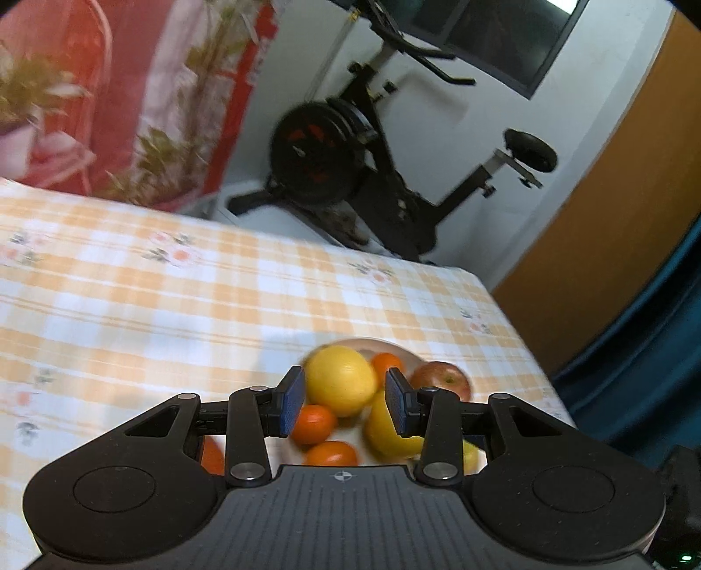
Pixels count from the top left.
[request] Which way does the large yellow citrus fruit @ column 339, row 376 need to move relative to the camera to reach the exercise bike @ column 322, row 141, farther or closer?
[reply] Farther
[request] Does the large yellow citrus fruit @ column 339, row 376 measure under 4 inches across?
[reply] Yes
[request] which way does the large yellow citrus fruit @ column 339, row 376 move in the image to get to the exercise bike @ column 322, row 141, up or down?
[reply] Up
